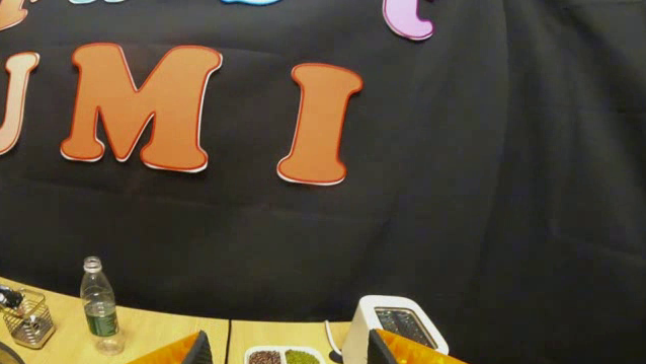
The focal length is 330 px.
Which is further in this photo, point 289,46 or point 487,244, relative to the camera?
point 487,244

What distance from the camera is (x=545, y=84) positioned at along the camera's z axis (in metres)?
0.615

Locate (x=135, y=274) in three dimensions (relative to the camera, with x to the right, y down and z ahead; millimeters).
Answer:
(-387, 217, 564)

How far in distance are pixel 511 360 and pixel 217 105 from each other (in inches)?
36.41

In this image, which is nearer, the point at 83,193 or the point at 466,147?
the point at 83,193

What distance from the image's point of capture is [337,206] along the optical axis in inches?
24.70

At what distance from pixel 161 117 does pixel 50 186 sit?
296 millimetres

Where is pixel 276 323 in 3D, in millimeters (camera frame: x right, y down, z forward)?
(-99, 367, 668)

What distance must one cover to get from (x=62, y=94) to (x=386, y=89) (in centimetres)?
64.3

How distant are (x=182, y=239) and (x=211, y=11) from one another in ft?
1.653

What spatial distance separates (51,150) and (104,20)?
0.315 metres

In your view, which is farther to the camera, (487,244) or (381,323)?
(487,244)

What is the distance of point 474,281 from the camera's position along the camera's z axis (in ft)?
2.383

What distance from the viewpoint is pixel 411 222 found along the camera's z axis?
673 millimetres

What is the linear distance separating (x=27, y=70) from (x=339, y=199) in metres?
0.733

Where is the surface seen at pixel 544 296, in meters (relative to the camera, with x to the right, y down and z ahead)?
(0.518, 0.284, 0.570)

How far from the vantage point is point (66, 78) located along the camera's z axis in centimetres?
45.1

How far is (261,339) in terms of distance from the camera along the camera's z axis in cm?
59.8

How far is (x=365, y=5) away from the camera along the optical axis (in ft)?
1.871

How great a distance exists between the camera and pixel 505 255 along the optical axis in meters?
0.676

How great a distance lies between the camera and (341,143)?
1.991 feet
